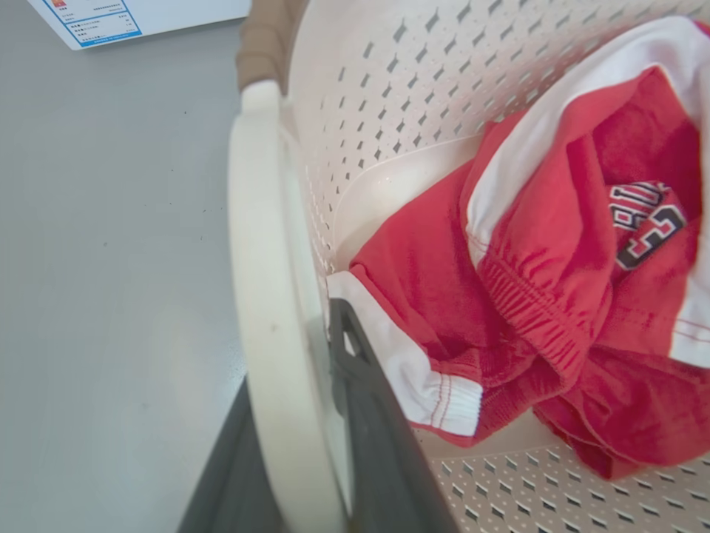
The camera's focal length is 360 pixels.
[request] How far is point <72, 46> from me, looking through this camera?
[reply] 34.1 cm
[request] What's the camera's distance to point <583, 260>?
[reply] 14.4 cm
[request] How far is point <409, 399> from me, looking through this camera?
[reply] 15.1 cm
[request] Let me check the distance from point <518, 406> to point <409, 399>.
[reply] 6.8 cm
